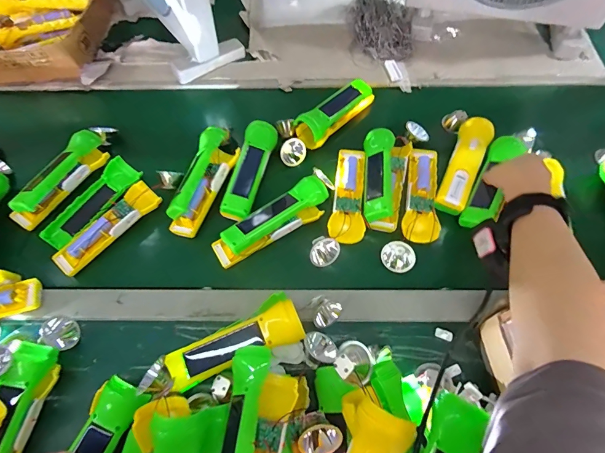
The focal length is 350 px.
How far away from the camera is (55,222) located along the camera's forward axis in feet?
1.64

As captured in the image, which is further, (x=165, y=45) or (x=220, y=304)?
(x=165, y=45)

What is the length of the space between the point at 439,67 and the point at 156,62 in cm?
55.7

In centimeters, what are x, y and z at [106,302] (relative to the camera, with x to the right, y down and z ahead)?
(-26.1, 10.1, 46.2)

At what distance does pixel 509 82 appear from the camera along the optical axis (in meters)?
0.66

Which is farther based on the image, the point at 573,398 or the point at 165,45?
the point at 165,45

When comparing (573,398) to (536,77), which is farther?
(536,77)

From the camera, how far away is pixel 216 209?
1.740ft

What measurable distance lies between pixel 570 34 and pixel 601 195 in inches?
14.22

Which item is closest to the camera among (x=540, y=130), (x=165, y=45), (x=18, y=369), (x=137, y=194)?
(x=18, y=369)

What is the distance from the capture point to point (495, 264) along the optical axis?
15.10 inches

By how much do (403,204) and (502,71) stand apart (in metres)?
0.38

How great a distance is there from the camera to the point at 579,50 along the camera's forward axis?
677mm

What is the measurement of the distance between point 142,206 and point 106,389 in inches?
9.71

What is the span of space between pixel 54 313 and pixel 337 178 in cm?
42.7

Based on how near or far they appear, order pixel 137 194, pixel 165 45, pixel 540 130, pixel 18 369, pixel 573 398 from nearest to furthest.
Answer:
pixel 573 398 < pixel 18 369 < pixel 137 194 < pixel 540 130 < pixel 165 45

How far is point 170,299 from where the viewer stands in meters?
0.47

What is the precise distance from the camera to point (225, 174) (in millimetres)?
535

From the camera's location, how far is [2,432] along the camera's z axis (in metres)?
0.36

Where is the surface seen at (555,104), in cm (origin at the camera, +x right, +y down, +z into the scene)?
(47.5, -23.0, 65.1)

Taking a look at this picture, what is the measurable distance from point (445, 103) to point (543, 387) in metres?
0.56

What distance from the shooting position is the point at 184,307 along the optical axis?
0.46 meters

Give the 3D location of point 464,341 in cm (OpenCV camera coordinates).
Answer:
(20.5, 14.6, 43.7)
